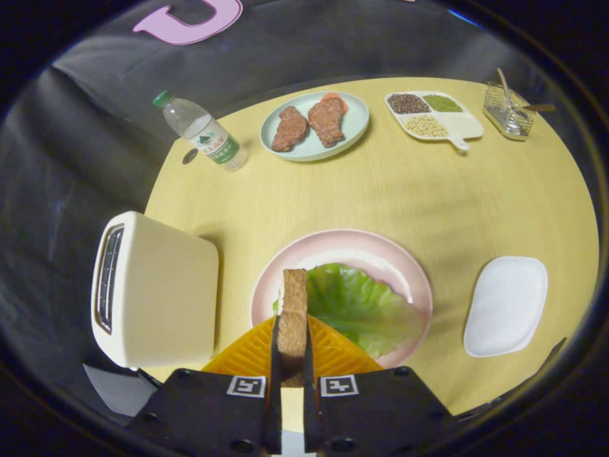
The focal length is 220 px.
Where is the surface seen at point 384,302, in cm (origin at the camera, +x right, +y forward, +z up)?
(8.6, 20.6, -8.9)

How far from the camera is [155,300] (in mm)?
190

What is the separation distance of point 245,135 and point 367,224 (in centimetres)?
38.1

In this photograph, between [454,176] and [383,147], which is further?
[383,147]

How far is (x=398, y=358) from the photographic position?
17.9 cm

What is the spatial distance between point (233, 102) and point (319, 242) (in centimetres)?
65.3

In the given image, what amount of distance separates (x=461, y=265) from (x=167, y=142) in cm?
94.9

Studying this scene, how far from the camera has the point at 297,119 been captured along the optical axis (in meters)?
0.379

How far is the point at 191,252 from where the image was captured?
26.5 cm

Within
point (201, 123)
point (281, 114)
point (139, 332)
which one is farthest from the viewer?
point (281, 114)

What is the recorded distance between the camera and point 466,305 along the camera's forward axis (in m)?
0.187

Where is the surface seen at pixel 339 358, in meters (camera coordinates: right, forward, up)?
(0.018, 0.086, -0.071)

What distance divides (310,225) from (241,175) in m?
0.194

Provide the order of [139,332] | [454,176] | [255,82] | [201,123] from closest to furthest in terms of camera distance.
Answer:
[139,332], [454,176], [201,123], [255,82]

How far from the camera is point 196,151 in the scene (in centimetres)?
51.0

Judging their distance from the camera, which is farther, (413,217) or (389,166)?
(389,166)

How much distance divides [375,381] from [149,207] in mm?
645

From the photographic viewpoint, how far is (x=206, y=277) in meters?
0.281

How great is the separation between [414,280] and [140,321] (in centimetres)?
30.3

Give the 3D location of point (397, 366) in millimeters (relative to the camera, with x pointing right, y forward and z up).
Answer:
(105, 175, -172)

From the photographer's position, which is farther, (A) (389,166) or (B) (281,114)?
(B) (281,114)

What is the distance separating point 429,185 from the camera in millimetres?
262

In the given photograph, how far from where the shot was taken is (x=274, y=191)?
35.0 cm
